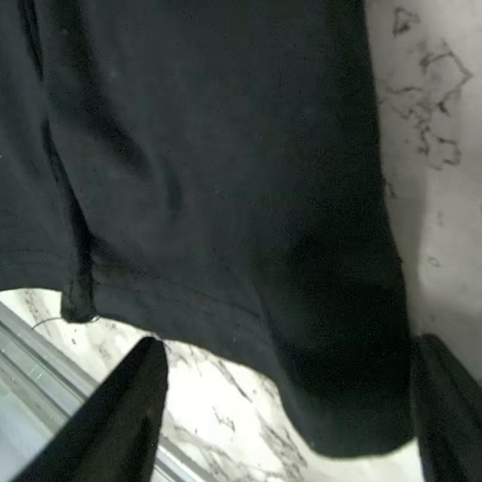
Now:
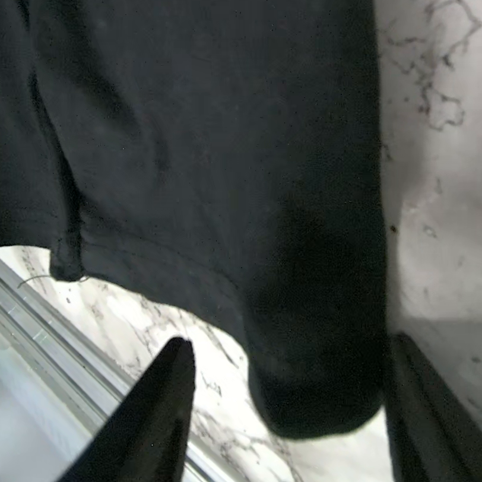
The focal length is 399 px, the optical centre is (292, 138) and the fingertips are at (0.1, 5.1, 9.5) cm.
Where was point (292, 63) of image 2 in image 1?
[299, 108]
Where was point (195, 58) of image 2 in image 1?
[205, 105]
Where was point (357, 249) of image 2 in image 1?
[372, 274]
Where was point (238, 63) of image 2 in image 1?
[252, 113]
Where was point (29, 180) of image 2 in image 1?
[38, 223]
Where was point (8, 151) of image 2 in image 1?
[15, 194]
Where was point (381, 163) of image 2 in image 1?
[386, 199]
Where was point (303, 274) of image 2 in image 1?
[322, 303]
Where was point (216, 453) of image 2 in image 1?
out of view
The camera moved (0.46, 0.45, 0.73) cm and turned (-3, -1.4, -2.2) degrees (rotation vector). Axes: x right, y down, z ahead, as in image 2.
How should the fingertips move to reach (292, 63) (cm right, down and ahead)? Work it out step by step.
In image 1: (299, 108)
Lens distortion: small, but non-square pixels can throw off triangulation
Depth by eye: about 8.1 cm
Right of the camera = (x - centre x) * depth / focal length = (292 - 292) * 8.1 / 399 = 0.0 cm
Down from the camera = (y - centre y) * depth / focal length = (63 - 138) * 8.1 / 399 = -1.5 cm
Offset = (right, down, depth) - fingertips = (0.0, -1.5, 8.1) - (0.1, 5.1, 9.5) = (-0.1, -6.6, -1.4) cm
If I closed now, would that point be between the fingertips? no
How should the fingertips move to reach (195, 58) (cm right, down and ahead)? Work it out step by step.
In image 1: (205, 105)
Lens distortion: small, but non-square pixels can throw off triangulation
Depth by eye: about 9.1 cm
Right of the camera = (x - centre x) * depth / focal length = (195 - 292) * 9.1 / 399 = -2.2 cm
Down from the camera = (y - centre y) * depth / focal length = (58 - 138) * 9.1 / 399 = -1.8 cm
Offset = (right, down, depth) - fingertips = (-2.2, -1.8, 9.1) - (0.1, 5.1, 9.5) = (-2.3, -6.9, -0.4) cm
If I closed now, would that point be between the fingertips? no
